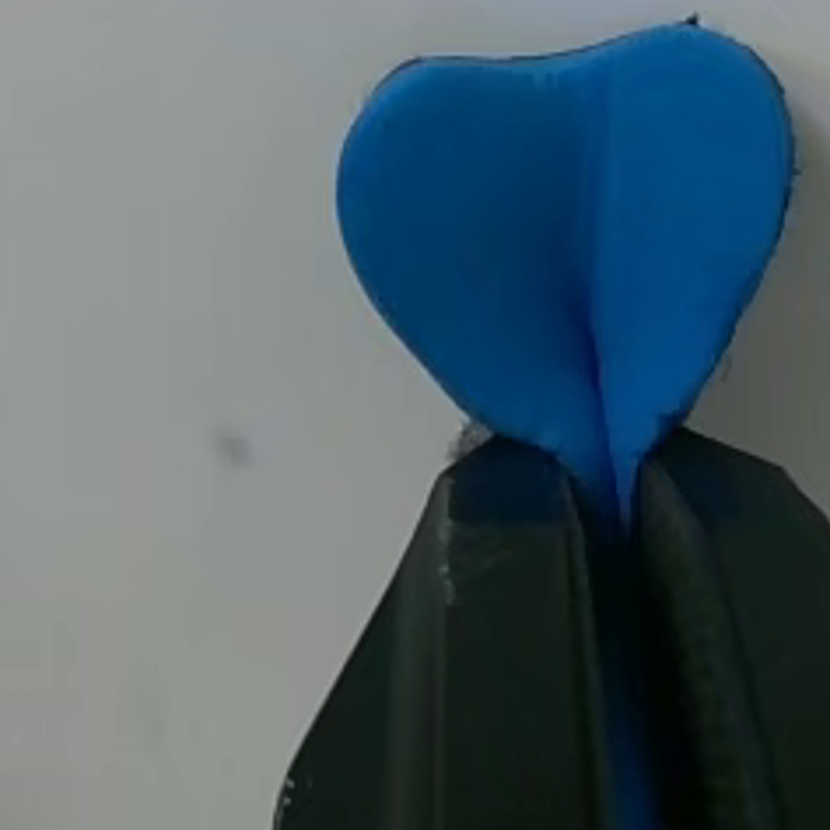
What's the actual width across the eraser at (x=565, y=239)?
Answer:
about 0.028 metres
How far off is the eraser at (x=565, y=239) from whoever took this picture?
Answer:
about 0.092 metres
